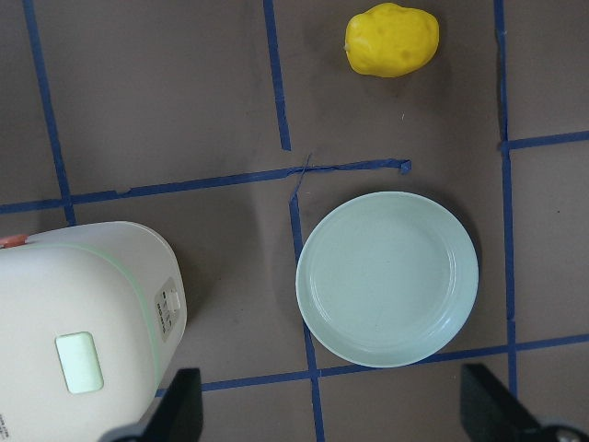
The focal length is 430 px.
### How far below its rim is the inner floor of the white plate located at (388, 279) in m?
around 0.014 metres

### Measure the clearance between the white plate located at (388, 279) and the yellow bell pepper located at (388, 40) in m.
around 0.116 metres

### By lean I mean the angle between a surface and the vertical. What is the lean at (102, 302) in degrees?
around 57 degrees

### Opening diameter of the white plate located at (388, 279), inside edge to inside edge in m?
around 0.187 metres

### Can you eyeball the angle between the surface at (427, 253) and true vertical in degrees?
around 85 degrees

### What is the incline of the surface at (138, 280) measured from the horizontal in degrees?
around 88 degrees

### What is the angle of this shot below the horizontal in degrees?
around 80 degrees

